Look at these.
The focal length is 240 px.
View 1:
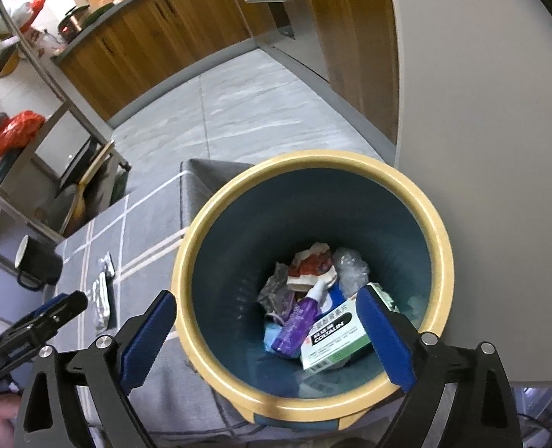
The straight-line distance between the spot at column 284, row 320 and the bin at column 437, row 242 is 24.1 centimetres.
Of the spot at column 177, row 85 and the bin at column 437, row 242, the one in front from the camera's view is the bin at column 437, row 242.
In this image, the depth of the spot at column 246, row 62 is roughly 117.3 centimetres.
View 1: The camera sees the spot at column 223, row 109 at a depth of 90.7 centimetres.
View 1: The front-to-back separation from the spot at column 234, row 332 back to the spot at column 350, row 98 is 25.4 centimetres.
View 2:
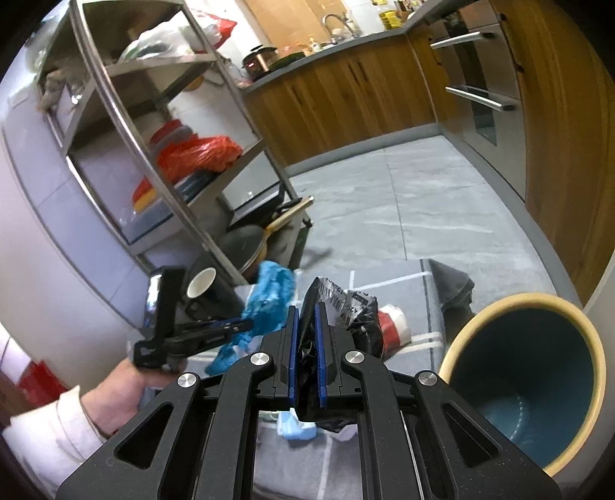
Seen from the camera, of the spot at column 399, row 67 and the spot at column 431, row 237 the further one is the spot at column 399, row 67.
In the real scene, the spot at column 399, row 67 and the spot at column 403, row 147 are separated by 55.4 centimetres, point to point.
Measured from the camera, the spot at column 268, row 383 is 6.9 centimetres away.
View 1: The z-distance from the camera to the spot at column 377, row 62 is 31.7 centimetres.
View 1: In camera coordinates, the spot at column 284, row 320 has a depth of 32.9 centimetres.
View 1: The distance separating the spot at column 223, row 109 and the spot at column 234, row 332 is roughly 91.0 centimetres.
